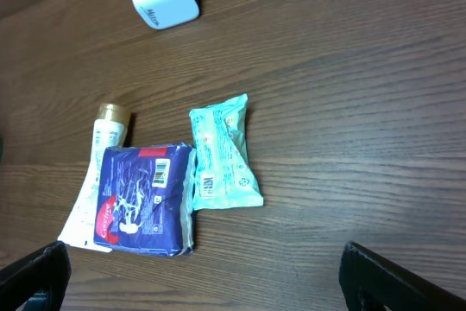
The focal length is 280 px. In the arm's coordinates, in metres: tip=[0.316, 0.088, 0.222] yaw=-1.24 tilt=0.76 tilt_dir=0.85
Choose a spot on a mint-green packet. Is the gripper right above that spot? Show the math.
Mint-green packet: pixel (227, 188)
Going straight down, the gripper lands at: (294, 228)
Offset right in the picture ~ -0.069 m
Offset up in the picture ~ 0.043 m
Picture right, in the arm's axes = (cos(yaw), sin(yaw)) = (cos(-1.24), sin(-1.24)) = (0.325, -0.946)
Picture up, in the arm's axes = (-sin(yaw), cos(yaw)) = (0.946, 0.325)
Move = offset right * picture right + offset up * picture up = -0.069 * (0.325, -0.946) + 0.043 * (0.946, 0.325) = (0.018, 0.079) m
Target = tip + move = (0.316, 0.088) + (0.018, 0.079) = (0.334, 0.167) m
Distance to move = sqrt(0.018**2 + 0.079**2) = 0.081 m
Lined up (within 0.02 m)? 0.081 >= 0.02, so no
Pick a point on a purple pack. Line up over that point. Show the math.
Purple pack: pixel (145, 208)
Going straight down, the gripper lands at: (294, 228)
Offset right in the picture ~ -0.155 m
Offset up in the picture ~ 0.019 m
Picture right, in the arm's axes = (cos(yaw), sin(yaw)) = (cos(-1.24), sin(-1.24)) = (0.325, -0.946)
Picture up, in the arm's axes = (-sin(yaw), cos(yaw)) = (0.946, 0.325)
Move = offset right * picture right + offset up * picture up = -0.155 * (0.325, -0.946) + 0.019 * (0.946, 0.325) = (-0.032, 0.153) m
Target = tip + move = (0.316, 0.088) + (-0.032, 0.153) = (0.284, 0.241) m
Distance to move = sqrt((-0.032)**2 + 0.153**2) = 0.156 m
Lined up before the move (within 0.02 m)? 0.156 >= 0.02, so no
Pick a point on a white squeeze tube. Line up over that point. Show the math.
White squeeze tube: pixel (112, 121)
Going straight down, the gripper lands at: (294, 228)
Offset right in the picture ~ -0.236 m
Offset up in the picture ~ 0.141 m
Picture right, in the arm's axes = (cos(yaw), sin(yaw)) = (cos(-1.24), sin(-1.24)) = (0.325, -0.946)
Picture up, in the arm's axes = (-sin(yaw), cos(yaw)) = (0.946, 0.325)
Move = offset right * picture right + offset up * picture up = -0.236 * (0.325, -0.946) + 0.141 * (0.946, 0.325) = (0.057, 0.269) m
Target = tip + move = (0.316, 0.088) + (0.057, 0.269) = (0.373, 0.357) m
Distance to move = sqrt(0.057**2 + 0.269**2) = 0.275 m
Lined up before the move (within 0.02 m)? 0.275 >= 0.02, so no
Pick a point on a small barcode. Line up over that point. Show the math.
Small barcode: pixel (162, 162)
Going straight down, the gripper lands at: (294, 228)
Offset right in the picture ~ -0.135 m
Offset up in the picture ~ 0.072 m
Picture right, in the arm's axes = (cos(yaw), sin(yaw)) = (cos(-1.24), sin(-1.24)) = (0.325, -0.946)
Picture up, in the arm's axes = (-sin(yaw), cos(yaw)) = (0.946, 0.325)
Move = offset right * picture right + offset up * picture up = -0.135 * (0.325, -0.946) + 0.072 * (0.946, 0.325) = (0.024, 0.151) m
Target = tip + move = (0.316, 0.088) + (0.024, 0.151) = (0.340, 0.239) m
Distance to move = sqrt(0.024**2 + 0.151**2) = 0.153 m
Lined up before the move (within 0.02 m)? 0.153 >= 0.02, so no
